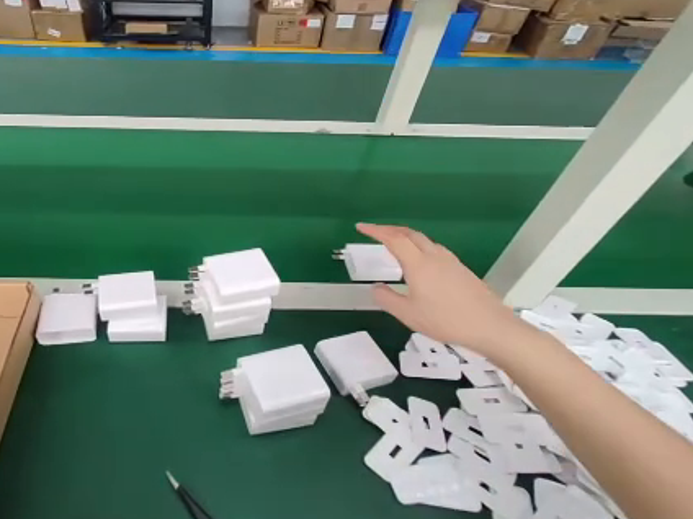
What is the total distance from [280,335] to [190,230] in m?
0.746

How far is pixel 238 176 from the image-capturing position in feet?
3.457

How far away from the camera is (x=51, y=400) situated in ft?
1.444

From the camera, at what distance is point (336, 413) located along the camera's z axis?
485mm

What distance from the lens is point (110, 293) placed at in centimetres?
46.4

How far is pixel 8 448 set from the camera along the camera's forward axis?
41.2 centimetres

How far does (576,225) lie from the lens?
0.492 m

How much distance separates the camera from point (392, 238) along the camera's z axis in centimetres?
48.1

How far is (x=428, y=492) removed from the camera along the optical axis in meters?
0.460

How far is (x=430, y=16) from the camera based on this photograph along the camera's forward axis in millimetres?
699

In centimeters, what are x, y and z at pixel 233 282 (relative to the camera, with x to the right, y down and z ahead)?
(-9.2, 2.5, 43.1)

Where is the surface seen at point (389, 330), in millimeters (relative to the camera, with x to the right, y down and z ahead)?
(35, 84, 560)

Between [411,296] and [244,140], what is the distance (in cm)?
66.5

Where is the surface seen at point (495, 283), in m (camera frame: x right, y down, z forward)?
(0.141, 0.025, 0.597)
